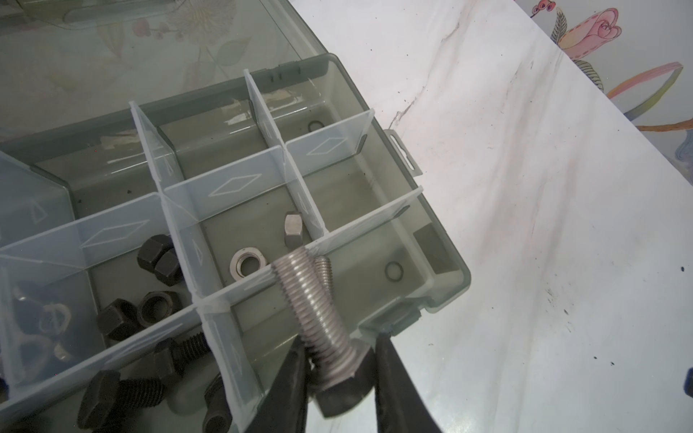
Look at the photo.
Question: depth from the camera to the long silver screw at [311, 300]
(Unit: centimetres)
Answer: 8.2

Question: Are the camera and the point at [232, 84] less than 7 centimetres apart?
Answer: no

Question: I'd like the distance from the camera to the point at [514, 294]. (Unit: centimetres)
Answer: 21.1

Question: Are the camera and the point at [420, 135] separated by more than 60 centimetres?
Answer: no

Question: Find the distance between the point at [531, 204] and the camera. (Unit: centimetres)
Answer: 24.6

